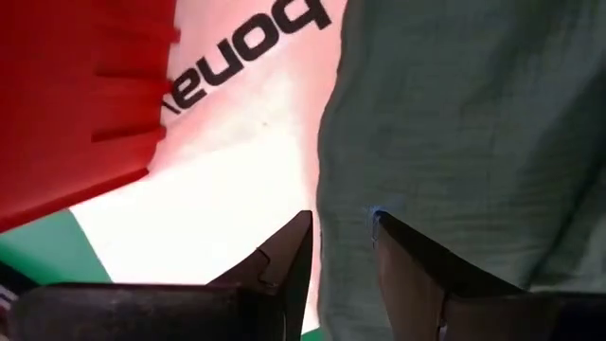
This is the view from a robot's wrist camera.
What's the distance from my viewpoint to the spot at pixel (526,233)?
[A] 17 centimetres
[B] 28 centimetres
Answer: [A]
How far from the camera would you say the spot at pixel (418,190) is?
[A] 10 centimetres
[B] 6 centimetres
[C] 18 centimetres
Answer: [C]
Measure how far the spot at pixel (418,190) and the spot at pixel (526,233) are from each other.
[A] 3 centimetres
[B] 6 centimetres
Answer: [B]
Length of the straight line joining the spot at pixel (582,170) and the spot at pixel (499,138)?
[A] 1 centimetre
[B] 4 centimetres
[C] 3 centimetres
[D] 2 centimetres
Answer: [B]
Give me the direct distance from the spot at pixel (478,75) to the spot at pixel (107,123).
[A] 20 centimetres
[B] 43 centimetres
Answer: [A]
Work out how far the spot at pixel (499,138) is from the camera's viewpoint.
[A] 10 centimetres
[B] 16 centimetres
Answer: [B]
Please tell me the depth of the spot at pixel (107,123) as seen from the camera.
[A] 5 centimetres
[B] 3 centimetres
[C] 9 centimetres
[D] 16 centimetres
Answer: [D]
